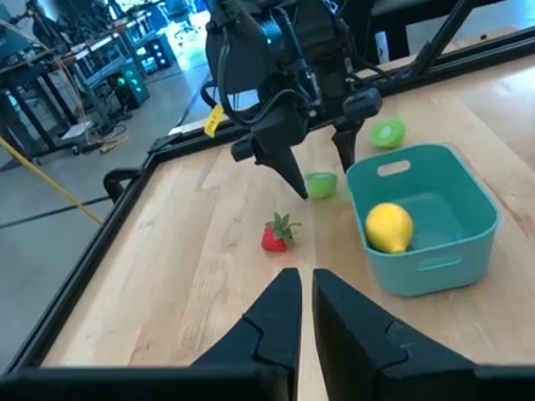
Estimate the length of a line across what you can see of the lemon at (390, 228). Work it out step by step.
True size ≈ 4.1 cm
Opposite edges: (365, 228), (412, 228)
Size in pixels = 412 - 365 = 47 px
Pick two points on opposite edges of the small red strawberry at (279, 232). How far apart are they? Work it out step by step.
True size ≈ 4.2 cm
Opposite edges: (273, 250), (286, 213)
Size in pixels = √((286 - 273)² + (250 - 213)²) = 39 px
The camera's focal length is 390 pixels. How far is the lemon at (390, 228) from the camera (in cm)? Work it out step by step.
Distance = focal length · true size / size in pixels = 390 · 4.1 / 47 = 34.0 cm
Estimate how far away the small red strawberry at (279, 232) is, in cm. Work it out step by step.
Distance = focal length · true size / size in pixels = 390 · 4.2 / 39 = 42.0 cm
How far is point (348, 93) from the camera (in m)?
0.431
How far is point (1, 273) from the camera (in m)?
2.389
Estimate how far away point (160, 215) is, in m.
0.587
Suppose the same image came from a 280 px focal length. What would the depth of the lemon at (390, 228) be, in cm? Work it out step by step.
Distance = focal length · true size / size in pixels = 280 · 4.1 / 47 = 24.4 cm
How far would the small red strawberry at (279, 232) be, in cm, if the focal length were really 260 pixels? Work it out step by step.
Distance = focal length · true size / size in pixels = 260 · 4.2 / 39 = 28.0 cm
